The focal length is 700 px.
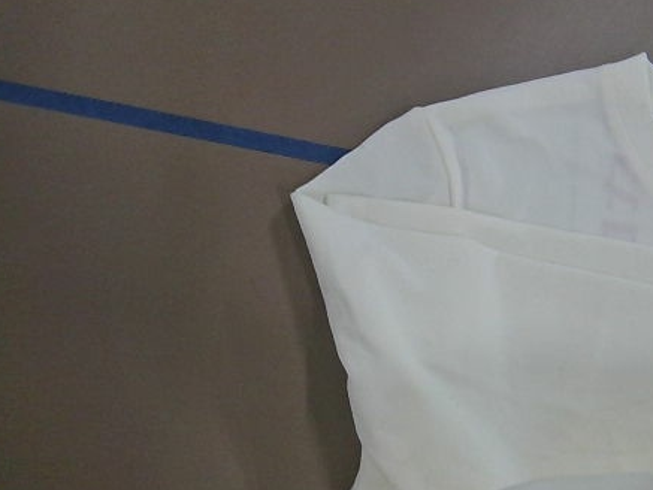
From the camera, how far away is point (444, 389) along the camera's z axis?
32.3 centimetres

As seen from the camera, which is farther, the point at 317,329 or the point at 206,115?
the point at 206,115

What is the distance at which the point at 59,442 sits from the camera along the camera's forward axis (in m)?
0.31

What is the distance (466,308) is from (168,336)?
5.56 inches

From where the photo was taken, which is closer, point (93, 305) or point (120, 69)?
point (93, 305)

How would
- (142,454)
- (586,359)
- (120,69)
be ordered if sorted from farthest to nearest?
(120,69)
(586,359)
(142,454)

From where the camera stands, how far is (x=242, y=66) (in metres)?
0.36

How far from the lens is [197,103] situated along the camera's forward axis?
35.2cm

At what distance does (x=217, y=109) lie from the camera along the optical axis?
35.2 cm

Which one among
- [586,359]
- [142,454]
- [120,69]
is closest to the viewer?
[142,454]

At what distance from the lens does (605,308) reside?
33.7 centimetres

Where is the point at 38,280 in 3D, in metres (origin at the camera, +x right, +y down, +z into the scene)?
(-0.132, 0.016, 0.325)

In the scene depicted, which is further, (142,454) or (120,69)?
(120,69)

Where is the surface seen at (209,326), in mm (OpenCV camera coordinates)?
(-54, 38, 325)

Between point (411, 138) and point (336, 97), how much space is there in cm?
4.4

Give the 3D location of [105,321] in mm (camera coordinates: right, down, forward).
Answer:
(-101, 35, 322)

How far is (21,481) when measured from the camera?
303 mm

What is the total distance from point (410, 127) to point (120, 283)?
0.526 feet

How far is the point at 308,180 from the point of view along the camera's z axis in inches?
13.65

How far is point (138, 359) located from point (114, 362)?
0.034 ft

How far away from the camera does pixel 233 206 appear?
34.0 cm

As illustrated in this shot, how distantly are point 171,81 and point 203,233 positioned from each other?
0.08m

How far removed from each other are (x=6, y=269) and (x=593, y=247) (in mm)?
281
